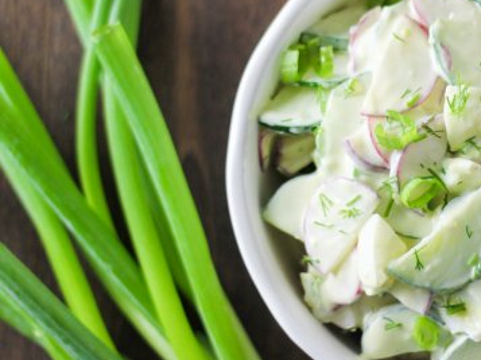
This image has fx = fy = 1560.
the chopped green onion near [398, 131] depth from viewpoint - 429mm
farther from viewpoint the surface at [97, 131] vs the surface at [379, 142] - The surface at [97, 131]
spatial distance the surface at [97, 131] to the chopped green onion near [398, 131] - 136mm
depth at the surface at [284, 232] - 457mm
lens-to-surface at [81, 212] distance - 483mm
